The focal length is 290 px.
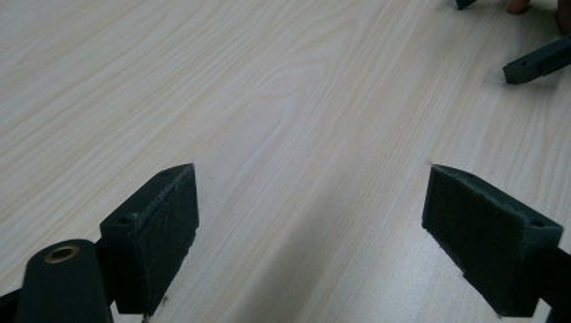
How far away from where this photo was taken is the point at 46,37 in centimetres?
23.1

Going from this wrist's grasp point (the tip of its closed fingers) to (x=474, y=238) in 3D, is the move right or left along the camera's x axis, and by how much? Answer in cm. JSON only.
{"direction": "right", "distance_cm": 3.9}

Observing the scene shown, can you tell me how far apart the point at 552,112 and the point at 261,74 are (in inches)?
8.52

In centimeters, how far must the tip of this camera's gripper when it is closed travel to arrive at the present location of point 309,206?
6.2

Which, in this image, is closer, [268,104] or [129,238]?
[129,238]

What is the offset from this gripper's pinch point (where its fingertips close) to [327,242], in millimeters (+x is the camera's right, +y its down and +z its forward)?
(14, 39, 49)

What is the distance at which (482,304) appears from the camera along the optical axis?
0.149 metres

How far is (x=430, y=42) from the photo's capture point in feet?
0.803

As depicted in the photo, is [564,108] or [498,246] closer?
[498,246]

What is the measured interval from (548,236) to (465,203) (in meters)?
0.019

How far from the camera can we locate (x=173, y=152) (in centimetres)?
18.4

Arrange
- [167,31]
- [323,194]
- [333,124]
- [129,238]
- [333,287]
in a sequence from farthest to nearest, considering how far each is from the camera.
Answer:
[167,31] → [333,124] → [323,194] → [333,287] → [129,238]

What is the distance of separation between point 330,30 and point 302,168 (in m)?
0.136

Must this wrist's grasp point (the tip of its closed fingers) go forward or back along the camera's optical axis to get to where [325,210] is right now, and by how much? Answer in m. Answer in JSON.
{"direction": "forward", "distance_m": 0.057}

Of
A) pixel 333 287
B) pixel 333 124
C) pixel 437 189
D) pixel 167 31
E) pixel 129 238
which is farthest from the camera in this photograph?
pixel 167 31

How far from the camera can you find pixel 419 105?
211 mm

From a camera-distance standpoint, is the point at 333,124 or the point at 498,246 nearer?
the point at 498,246

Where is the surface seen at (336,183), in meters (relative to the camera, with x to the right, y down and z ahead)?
(0.032, 0.014, 0.178)

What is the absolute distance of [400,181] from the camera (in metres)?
0.181

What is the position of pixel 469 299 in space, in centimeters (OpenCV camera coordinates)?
(9.6, 7.2, 15.0)

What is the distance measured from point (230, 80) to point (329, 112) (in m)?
0.076

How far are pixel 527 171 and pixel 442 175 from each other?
151 millimetres

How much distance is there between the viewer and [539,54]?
0.198m

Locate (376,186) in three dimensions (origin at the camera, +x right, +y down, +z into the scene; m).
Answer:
(0.056, 0.016, 0.178)

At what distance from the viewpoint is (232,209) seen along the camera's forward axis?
6.64 inches

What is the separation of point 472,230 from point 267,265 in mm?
105

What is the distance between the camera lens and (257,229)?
0.163 metres
